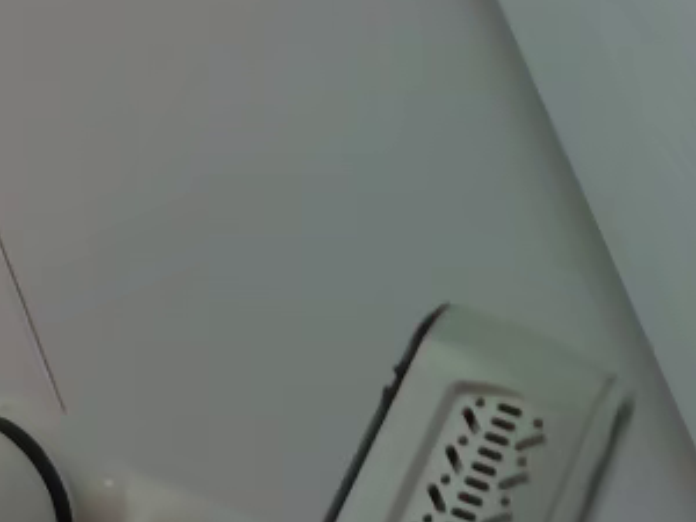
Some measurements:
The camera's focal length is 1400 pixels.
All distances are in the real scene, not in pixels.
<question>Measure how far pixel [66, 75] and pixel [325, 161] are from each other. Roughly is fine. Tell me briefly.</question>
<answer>Straight line: 16cm.</answer>
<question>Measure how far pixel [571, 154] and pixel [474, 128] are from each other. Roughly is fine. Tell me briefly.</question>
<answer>Straight line: 6cm.</answer>
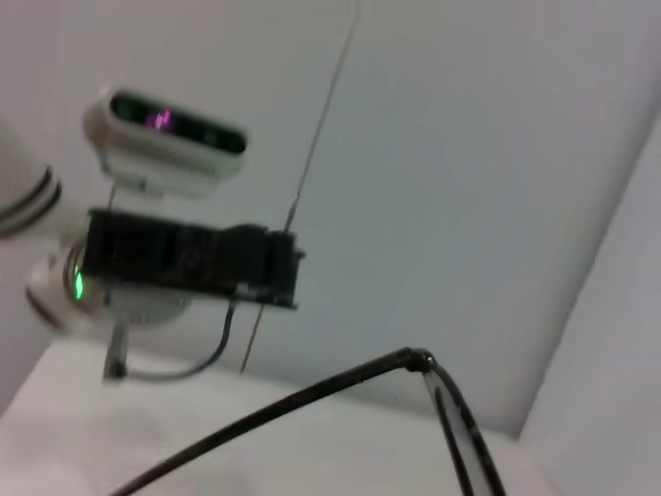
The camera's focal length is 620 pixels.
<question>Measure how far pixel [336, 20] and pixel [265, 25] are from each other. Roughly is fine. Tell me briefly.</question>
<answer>Straight line: 7cm.</answer>
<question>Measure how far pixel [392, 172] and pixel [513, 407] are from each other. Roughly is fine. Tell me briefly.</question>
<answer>Straight line: 33cm.</answer>
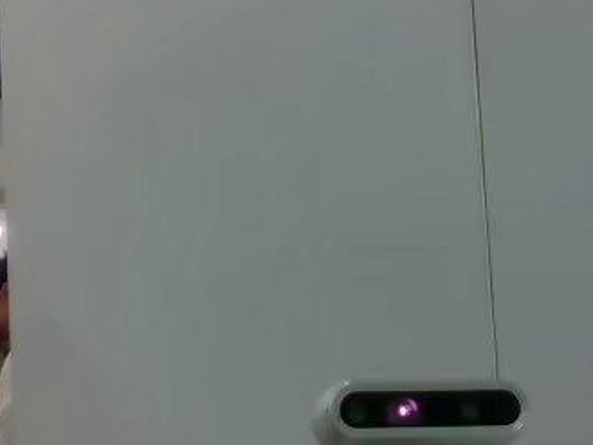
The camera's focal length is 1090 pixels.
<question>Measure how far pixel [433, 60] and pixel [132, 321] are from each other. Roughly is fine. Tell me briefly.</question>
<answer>Straight line: 31cm.</answer>
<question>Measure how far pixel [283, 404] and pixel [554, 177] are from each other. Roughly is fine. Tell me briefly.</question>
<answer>Straight line: 27cm.</answer>
